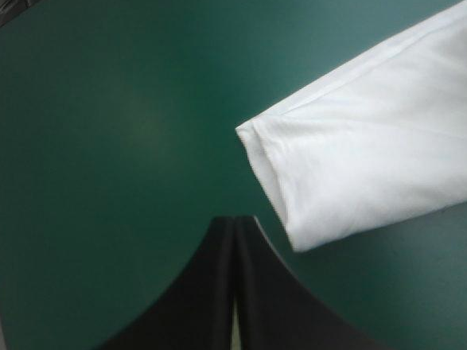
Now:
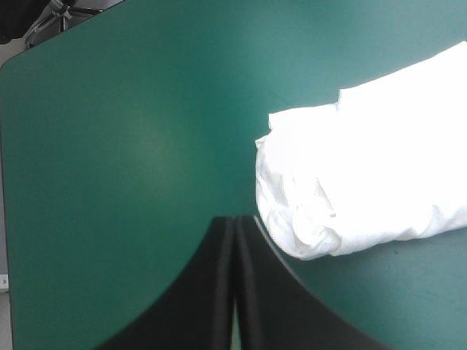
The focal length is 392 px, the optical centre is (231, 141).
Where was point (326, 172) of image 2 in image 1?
[317, 155]
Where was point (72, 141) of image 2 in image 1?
[37, 144]
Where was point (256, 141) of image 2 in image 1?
[237, 128]
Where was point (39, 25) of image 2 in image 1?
[4, 7]
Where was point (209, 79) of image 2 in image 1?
[178, 60]
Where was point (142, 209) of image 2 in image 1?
[122, 213]
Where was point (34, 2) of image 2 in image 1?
out of view
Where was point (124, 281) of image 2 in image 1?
[112, 293]
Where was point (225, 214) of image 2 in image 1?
[211, 211]
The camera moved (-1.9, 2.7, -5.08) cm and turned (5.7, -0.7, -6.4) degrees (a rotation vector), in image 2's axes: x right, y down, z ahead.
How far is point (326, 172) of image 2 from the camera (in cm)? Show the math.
Same point in image 1: (317, 155)
Lens distortion: small
With the camera's turn undone = (317, 155) rotated by (-5.7, 0.7, 6.4) degrees = (319, 204)
Disparity in y = 204 − 172 = 32 px
Pixels from centre = 204 − 141 = 63 px
Depth = (focal length × move down − pixels from centre × move ahead) ÷ disparity = (392 × 2.7 − 63 × (-5.08)) ÷ 32 = (1058.4 − (-320.04)) ÷ 32 = 1378.44 ÷ 32 = 43.1 cm
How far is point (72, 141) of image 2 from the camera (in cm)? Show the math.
Same point in image 1: (37, 144)
Lens distortion: small
With the camera's turn undone = (37, 144) rotated by (-5.7, 0.7, 6.4) degrees = (41, 162)
Disparity in x = 41 − 72 = -31 px
Pixels from centre = 41 − 231 = -190 px
Depth = (focal length × move right − pixels from centre × move ahead) ÷ disparity = (392 × (-1.9) − (-190) × (-5.08)) ÷ (-31) = (-744.8 − 965.2) ÷ (-31) = -1710 ÷ (-31) = 55.2 cm
